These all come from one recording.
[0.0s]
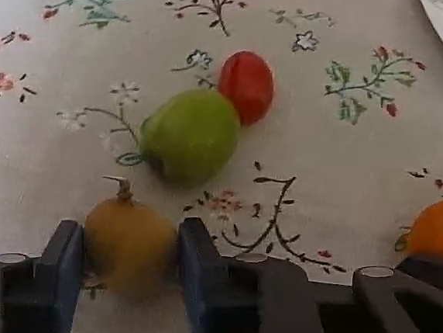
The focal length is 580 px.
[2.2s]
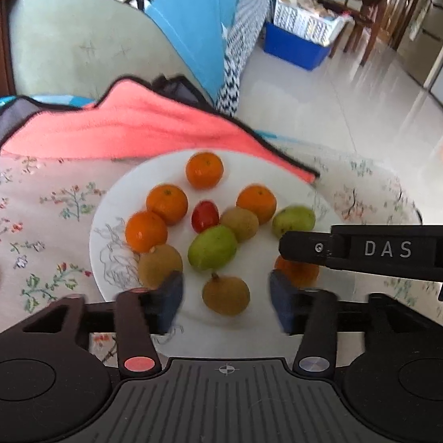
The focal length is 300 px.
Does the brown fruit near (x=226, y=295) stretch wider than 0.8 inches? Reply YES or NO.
YES
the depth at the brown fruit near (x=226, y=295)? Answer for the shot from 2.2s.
7.0 inches
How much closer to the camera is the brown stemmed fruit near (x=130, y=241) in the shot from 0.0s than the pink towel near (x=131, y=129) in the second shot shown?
5.2 inches
